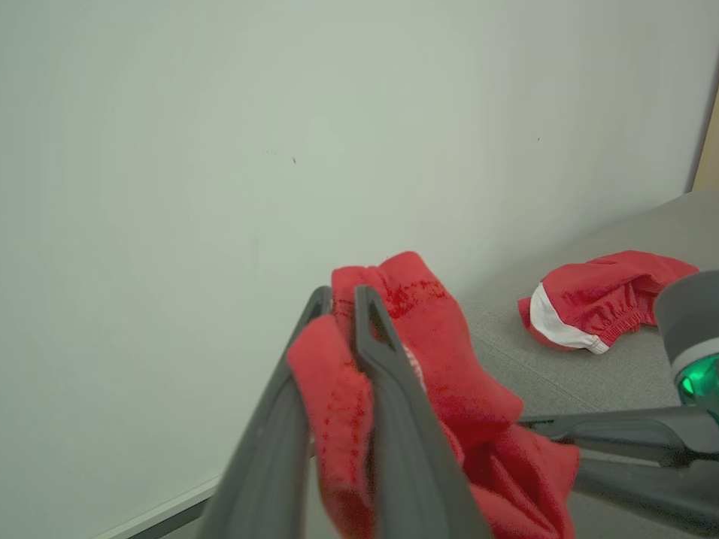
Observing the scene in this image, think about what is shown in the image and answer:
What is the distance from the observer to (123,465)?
0.521m

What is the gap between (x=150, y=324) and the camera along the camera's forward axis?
48.7 centimetres

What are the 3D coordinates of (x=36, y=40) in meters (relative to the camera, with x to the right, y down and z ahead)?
(-0.327, -0.234, 0.340)

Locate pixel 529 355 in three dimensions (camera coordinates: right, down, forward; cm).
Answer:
(23.4, 11.9, 50.2)

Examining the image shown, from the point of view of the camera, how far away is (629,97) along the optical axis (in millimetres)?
946

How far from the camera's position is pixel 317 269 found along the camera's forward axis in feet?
2.000

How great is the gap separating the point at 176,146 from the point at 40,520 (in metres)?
0.587

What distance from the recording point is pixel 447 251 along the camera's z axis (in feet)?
2.509

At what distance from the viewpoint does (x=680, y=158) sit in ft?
4.079

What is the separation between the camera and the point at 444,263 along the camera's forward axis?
77.4cm

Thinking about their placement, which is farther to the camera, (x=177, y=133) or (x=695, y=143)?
(x=695, y=143)

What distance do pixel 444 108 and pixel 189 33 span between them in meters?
0.416

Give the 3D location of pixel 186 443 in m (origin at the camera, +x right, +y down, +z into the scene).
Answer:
(-0.288, 0.291, 0.571)

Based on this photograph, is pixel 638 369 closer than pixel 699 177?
Yes

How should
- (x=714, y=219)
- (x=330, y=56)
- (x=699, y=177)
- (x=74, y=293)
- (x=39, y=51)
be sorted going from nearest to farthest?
(x=39, y=51), (x=74, y=293), (x=330, y=56), (x=714, y=219), (x=699, y=177)

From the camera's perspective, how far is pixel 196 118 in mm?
445

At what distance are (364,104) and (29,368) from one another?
23.19 inches

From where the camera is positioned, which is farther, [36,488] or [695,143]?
[695,143]

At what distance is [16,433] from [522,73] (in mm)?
1019

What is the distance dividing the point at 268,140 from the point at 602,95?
0.831 metres

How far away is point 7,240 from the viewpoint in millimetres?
373

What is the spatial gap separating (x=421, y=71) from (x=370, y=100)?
0.108 meters

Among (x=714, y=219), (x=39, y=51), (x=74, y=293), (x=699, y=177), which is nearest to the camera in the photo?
(x=39, y=51)
